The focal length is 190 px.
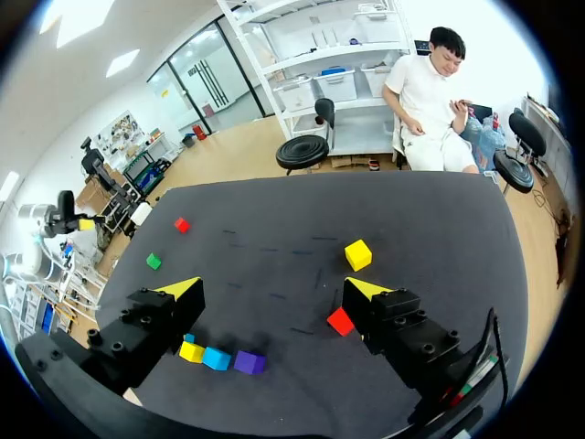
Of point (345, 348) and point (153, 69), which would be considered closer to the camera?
point (345, 348)

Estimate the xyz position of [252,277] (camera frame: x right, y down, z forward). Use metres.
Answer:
(-0.048, 0.115, 0.327)

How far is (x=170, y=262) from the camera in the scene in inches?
17.29

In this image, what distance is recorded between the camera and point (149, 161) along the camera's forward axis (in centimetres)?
363.4

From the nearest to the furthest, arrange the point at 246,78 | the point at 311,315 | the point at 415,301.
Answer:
the point at 415,301, the point at 311,315, the point at 246,78

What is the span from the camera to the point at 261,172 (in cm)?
207.4

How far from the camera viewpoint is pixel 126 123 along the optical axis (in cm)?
311.7

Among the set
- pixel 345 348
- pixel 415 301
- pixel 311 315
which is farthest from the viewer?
pixel 311 315

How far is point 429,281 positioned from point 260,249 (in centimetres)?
29.8

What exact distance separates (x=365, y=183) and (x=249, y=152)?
2405 millimetres

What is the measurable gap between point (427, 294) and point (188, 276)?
452mm

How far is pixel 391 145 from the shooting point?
128.5 centimetres

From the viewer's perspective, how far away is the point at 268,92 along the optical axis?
1.306 meters

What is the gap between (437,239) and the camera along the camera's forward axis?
0.759 ft

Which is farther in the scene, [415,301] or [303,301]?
[303,301]

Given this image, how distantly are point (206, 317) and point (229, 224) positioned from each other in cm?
22.4

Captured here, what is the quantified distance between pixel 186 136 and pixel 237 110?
5.588 feet

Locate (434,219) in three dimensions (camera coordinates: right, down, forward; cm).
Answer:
(26.7, 1.1, 25.4)

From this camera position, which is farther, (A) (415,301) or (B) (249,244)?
(B) (249,244)

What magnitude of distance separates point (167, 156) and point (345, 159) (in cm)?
431.8

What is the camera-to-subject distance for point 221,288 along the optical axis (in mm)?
334

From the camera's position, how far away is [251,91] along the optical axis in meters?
2.993

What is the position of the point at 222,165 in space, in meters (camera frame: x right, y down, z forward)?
(-0.814, -0.664, 2.618)
